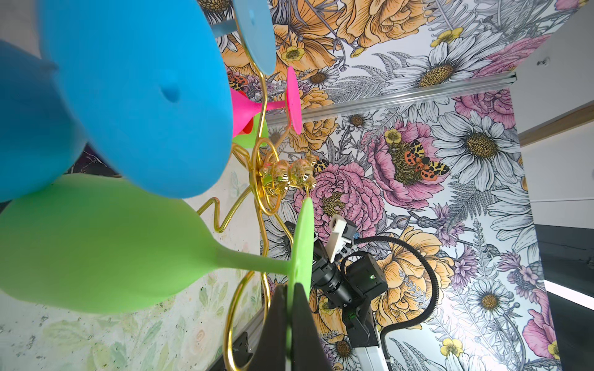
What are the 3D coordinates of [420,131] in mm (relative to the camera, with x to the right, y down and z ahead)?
(504, -169, 800)

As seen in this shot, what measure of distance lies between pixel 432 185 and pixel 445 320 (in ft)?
1.425

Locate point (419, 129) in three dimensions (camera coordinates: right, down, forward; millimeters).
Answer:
(499, -179, 802)

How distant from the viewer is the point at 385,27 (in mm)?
518

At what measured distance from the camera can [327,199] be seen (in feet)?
2.861

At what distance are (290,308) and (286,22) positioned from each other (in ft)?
1.842

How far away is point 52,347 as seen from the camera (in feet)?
0.836

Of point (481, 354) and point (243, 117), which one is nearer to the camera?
point (243, 117)

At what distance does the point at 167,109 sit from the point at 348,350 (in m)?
0.979

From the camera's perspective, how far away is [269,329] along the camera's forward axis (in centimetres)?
7.0

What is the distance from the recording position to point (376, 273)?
0.427 meters

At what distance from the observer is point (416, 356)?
72.4 cm

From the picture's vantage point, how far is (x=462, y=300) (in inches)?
27.84

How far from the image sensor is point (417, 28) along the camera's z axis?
1.729 ft

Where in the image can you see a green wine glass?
(96, 244)

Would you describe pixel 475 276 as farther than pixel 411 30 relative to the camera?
Yes

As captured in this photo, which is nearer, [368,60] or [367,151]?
[368,60]

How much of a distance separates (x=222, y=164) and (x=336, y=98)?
0.816 m
